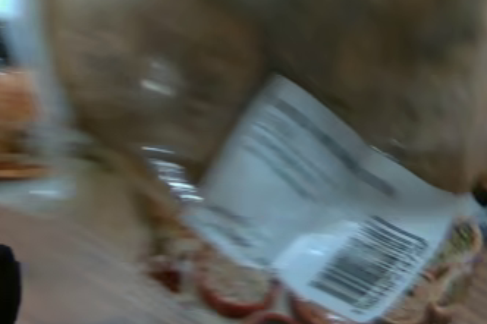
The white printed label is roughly 48 millimetres across.
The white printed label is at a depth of 98 millimetres.
